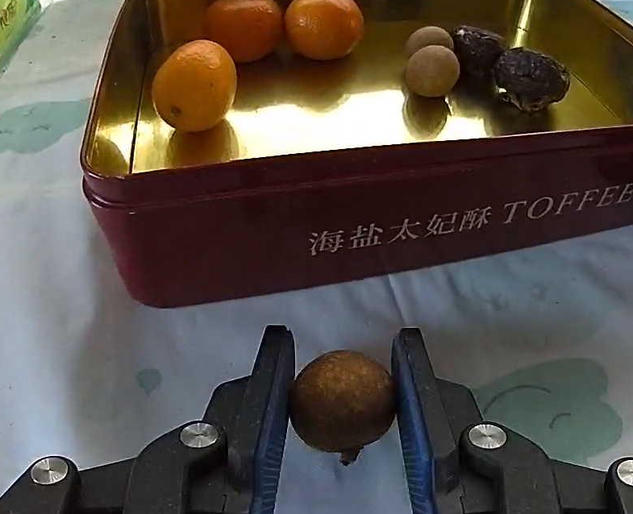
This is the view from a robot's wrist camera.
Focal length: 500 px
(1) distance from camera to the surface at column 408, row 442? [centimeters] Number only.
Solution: 9.3
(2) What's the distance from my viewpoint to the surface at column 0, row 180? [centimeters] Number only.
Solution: 18.2
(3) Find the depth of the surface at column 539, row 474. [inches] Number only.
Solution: 2.8
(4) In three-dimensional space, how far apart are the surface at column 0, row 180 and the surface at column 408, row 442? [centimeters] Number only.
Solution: 19.2
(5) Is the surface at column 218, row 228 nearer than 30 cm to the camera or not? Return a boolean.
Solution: True
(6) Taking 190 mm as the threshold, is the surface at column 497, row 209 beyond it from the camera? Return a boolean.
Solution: False
